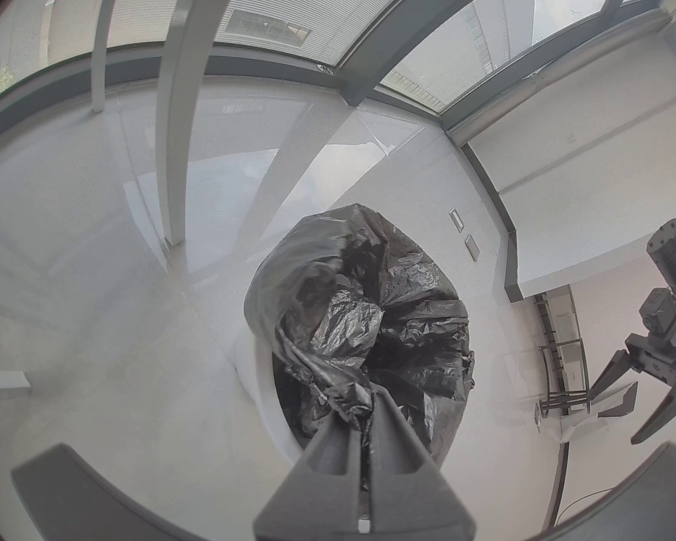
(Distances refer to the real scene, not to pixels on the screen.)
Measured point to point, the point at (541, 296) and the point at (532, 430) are 147.8 cm apart.
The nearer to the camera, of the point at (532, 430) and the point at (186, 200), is the point at (186, 200).
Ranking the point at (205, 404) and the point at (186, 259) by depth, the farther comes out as the point at (186, 259).
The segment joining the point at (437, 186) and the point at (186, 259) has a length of 111.4 cm.
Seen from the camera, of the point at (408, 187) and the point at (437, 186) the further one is the point at (437, 186).
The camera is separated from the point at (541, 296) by 180.3 cm.
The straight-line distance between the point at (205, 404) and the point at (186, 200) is 32.2 cm.
